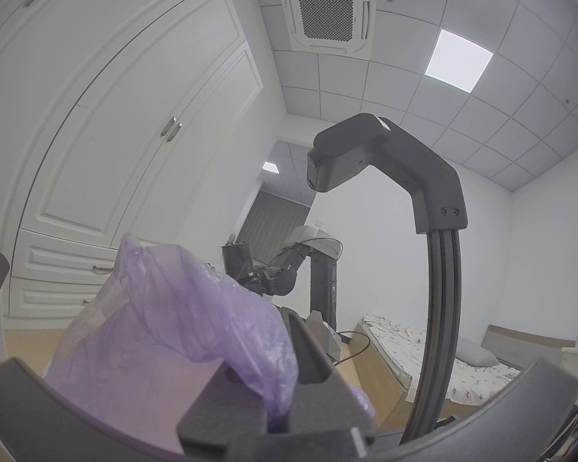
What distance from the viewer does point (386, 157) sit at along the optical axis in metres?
0.21

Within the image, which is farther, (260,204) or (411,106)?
(260,204)

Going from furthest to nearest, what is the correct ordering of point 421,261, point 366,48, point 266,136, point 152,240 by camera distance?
point 266,136
point 421,261
point 366,48
point 152,240

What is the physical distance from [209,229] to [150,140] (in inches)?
64.20

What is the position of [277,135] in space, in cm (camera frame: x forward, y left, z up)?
(286.6, 18.0, 154.2)

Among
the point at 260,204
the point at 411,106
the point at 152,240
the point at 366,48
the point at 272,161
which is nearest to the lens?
the point at 152,240

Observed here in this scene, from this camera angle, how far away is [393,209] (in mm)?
2361

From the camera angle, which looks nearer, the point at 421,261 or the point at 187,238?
the point at 187,238

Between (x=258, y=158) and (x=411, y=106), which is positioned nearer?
(x=411, y=106)

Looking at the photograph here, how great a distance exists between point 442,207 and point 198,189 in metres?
1.12

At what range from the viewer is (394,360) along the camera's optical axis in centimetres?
109.4

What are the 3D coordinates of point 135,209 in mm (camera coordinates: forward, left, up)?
(693, 684, 83)

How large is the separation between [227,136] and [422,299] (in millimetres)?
2801

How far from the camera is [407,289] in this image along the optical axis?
2194 millimetres

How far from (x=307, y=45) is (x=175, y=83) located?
1828mm

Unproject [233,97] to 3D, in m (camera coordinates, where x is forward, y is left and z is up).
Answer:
(0.957, 0.327, 0.803)

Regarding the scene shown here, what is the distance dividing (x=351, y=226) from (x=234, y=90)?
202.3 centimetres

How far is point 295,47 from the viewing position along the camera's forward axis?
1.59m

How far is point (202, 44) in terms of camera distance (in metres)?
0.58

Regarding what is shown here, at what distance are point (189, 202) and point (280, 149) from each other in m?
3.61

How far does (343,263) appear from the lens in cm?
235.6

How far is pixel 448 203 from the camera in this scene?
19.3 centimetres

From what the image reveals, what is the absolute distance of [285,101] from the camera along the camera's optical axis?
2623 millimetres
